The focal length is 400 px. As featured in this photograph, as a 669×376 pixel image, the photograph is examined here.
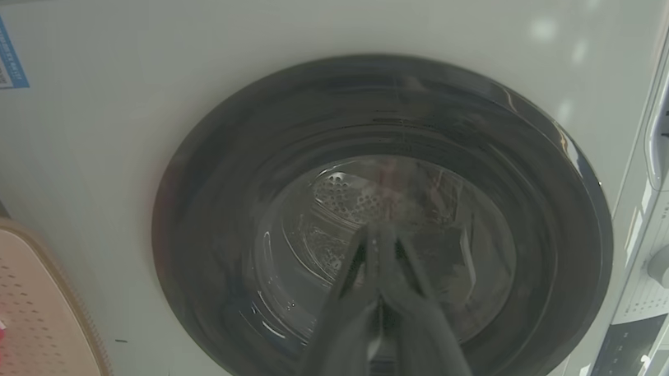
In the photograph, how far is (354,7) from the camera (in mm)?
315

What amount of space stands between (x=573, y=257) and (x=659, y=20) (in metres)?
0.212

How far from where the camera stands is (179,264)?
0.439 m

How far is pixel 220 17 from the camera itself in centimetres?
34.1

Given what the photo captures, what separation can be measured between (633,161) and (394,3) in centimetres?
26.7

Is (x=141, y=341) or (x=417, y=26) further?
(x=141, y=341)

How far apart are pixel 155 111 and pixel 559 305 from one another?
1.441 ft

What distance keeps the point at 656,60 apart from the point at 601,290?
0.724 feet

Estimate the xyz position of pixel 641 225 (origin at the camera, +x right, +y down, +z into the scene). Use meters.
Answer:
(0.323, 0.039, 0.385)

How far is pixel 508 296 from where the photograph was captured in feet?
1.372

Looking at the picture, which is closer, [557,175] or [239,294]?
[557,175]

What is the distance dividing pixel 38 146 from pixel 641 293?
685 mm

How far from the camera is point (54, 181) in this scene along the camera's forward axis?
0.466 m

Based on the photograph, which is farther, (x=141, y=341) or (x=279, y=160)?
(x=141, y=341)

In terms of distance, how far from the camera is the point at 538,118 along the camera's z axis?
307mm

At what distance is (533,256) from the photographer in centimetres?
37.9

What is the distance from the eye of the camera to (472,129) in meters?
0.324

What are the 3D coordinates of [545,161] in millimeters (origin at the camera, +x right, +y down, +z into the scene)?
(177, -23, 322)

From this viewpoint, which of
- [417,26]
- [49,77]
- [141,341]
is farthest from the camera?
[141,341]

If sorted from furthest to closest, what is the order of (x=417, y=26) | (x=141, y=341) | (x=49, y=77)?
(x=141, y=341) > (x=49, y=77) > (x=417, y=26)

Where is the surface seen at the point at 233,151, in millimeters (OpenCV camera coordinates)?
(-87, -31, 367)

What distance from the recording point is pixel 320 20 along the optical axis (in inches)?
12.76

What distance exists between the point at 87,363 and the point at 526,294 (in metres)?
0.496
